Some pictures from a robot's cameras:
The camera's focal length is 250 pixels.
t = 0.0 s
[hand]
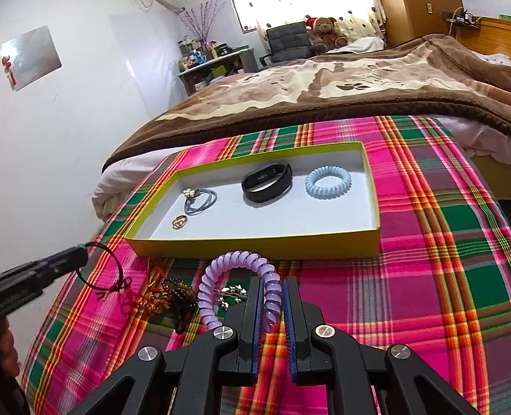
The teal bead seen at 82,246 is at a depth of 187 mm.
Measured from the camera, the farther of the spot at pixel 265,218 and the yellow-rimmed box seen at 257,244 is the spot at pixel 265,218.
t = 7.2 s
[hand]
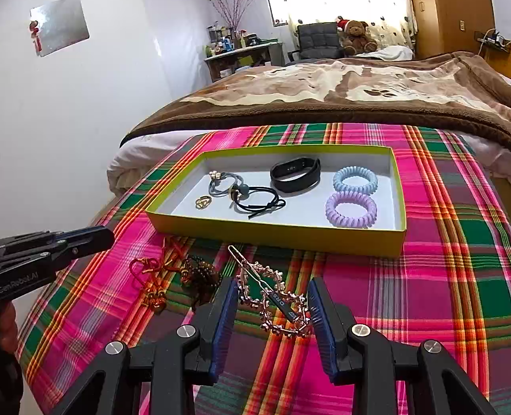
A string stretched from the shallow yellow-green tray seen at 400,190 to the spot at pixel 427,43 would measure 2278 mm.
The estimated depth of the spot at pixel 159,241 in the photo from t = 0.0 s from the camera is 241 mm.
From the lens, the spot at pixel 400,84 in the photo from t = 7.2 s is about 864 mm away.
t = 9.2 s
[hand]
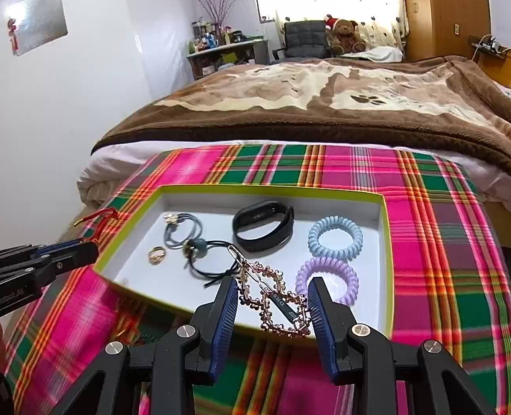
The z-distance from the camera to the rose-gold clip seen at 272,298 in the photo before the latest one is 124 mm.
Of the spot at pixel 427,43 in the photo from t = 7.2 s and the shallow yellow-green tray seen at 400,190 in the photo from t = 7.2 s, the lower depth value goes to the shallow yellow-green tray seen at 400,190 in the photo from t = 7.2 s.
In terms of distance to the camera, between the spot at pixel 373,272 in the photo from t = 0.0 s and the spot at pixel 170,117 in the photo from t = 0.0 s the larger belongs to the spot at pixel 170,117 in the photo from t = 0.0 s.
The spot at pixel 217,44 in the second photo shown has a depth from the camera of 2221 mm.
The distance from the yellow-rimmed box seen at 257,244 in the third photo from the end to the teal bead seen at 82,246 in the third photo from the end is 166 mm.
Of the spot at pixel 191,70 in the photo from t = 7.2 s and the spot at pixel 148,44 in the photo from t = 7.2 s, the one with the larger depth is the spot at pixel 191,70 in the photo from t = 7.2 s.
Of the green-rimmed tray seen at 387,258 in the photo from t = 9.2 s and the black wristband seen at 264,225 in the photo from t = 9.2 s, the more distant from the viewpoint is the black wristband.
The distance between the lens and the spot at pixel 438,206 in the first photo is 195 mm.
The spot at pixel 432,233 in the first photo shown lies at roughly 175 mm from the camera.
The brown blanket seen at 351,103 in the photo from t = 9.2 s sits 724 mm from the camera.
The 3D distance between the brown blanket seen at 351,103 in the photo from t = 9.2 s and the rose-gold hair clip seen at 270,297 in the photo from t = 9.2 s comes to 783 mm.
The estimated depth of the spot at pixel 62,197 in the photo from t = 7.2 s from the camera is 1107 mm.
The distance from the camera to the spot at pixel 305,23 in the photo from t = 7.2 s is 2024 mm.
